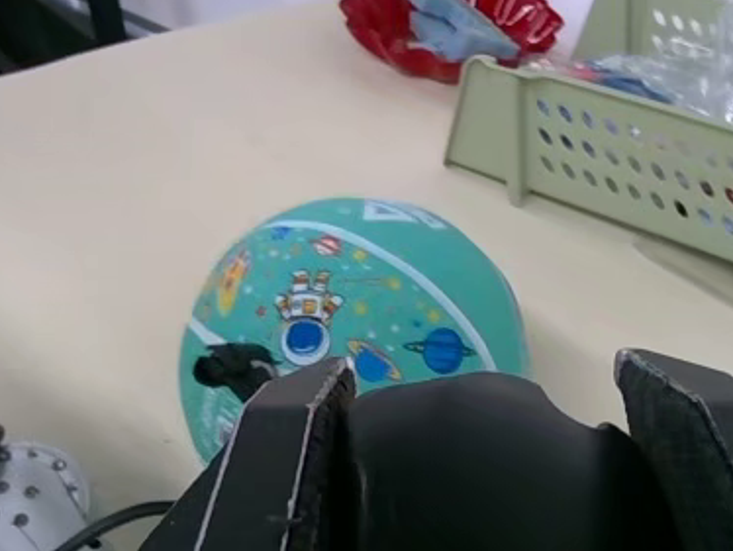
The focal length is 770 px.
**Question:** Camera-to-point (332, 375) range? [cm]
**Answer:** 8.5 cm

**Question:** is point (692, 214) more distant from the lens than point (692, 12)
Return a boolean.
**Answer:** False

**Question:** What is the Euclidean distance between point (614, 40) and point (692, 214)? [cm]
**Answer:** 26.4 cm

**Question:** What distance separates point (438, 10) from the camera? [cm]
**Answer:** 82.2 cm

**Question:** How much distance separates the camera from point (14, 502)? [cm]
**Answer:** 32.0 cm

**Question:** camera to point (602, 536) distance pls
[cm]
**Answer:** 7.1 cm

